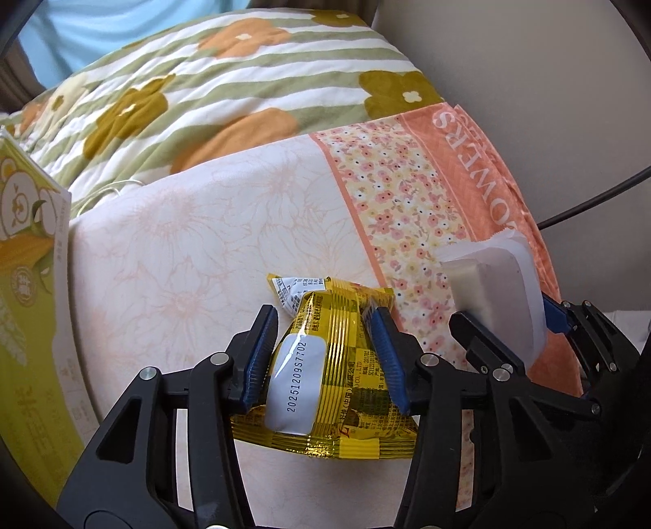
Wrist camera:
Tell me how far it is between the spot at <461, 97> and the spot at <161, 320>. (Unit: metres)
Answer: ~0.941 m
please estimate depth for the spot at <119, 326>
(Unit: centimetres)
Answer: Close to 15.1 cm.
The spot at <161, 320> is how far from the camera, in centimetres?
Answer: Estimated at 16.2 cm.
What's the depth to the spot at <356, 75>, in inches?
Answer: Roughly 22.0 in.
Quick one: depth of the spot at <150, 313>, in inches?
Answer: Somewhere near 6.3 in.
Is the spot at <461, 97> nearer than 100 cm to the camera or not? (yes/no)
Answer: yes
